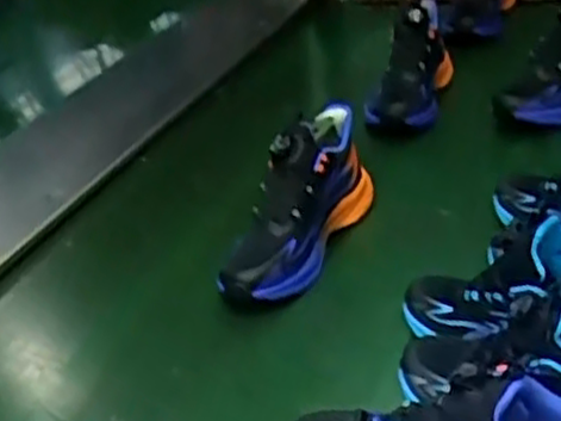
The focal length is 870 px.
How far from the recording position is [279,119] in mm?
1407

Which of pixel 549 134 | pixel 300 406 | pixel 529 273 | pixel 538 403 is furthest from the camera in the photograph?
pixel 549 134

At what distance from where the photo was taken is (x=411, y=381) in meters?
0.714

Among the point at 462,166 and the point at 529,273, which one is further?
the point at 462,166

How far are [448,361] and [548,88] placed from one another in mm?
616

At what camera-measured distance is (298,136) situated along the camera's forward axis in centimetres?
95.3

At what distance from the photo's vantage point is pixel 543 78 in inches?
47.68

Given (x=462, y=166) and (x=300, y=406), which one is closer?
(x=300, y=406)

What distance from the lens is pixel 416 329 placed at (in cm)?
79.7

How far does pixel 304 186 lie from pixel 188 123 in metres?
0.475

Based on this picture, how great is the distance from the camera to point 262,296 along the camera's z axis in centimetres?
87.4

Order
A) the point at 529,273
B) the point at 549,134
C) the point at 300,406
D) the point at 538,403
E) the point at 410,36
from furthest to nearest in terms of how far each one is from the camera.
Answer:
the point at 410,36, the point at 549,134, the point at 300,406, the point at 529,273, the point at 538,403

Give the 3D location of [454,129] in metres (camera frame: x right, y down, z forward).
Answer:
(0.254, -0.118, 1.270)

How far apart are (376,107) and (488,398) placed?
0.766 meters

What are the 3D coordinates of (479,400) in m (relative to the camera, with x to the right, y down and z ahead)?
(0.129, 0.123, 0.565)

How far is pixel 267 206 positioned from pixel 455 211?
251 mm

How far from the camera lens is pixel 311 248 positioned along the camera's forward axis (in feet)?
3.110

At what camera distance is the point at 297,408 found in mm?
877

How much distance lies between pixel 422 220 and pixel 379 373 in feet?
1.011

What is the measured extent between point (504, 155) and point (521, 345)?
24.54 inches

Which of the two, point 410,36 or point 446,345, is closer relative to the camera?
point 446,345

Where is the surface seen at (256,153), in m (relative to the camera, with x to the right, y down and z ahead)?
(-0.037, -0.088, 1.345)

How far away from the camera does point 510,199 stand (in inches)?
36.98
